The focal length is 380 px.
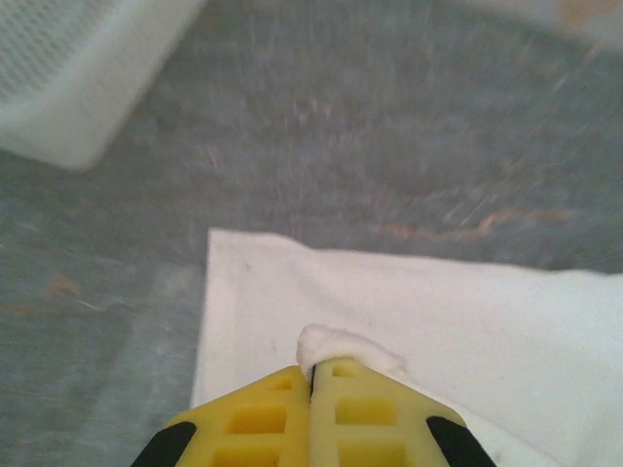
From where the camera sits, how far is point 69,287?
24.8cm

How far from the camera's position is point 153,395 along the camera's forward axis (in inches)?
9.03

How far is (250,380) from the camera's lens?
239mm

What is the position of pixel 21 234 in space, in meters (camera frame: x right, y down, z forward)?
(-0.194, 0.000, 0.258)

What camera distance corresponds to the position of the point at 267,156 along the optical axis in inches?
12.11

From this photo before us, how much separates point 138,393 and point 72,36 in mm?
201

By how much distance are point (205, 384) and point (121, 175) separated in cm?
16.4

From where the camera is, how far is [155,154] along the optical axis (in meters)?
0.296

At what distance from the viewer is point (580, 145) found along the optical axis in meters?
0.356

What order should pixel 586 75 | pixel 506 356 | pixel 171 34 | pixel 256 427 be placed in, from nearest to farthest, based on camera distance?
pixel 256 427 < pixel 506 356 < pixel 171 34 < pixel 586 75

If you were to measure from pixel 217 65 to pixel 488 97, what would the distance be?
0.256 metres

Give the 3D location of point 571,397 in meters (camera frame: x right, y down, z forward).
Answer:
(0.182, 0.112, 0.260)

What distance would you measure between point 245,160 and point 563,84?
0.336 m

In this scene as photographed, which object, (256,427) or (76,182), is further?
(76,182)

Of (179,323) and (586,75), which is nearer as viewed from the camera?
(179,323)

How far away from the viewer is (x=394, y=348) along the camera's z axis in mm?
259

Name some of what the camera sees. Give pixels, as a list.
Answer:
- cloth (336, 344)

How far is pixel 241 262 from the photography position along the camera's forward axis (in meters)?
0.270
